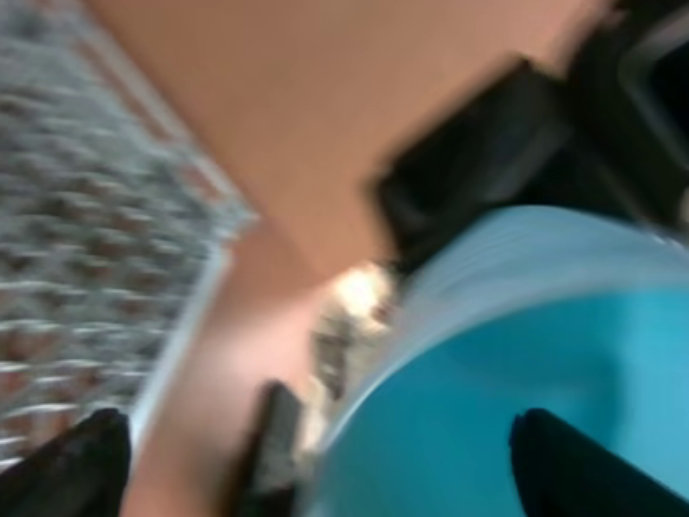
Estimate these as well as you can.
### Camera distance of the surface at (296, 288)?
about 92.9 centimetres

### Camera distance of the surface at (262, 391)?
about 70.9 centimetres

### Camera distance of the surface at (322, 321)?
about 96.1 centimetres

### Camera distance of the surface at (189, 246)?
about 68.0 centimetres

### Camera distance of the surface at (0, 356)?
about 41.5 centimetres

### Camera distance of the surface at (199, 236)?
about 70.2 centimetres

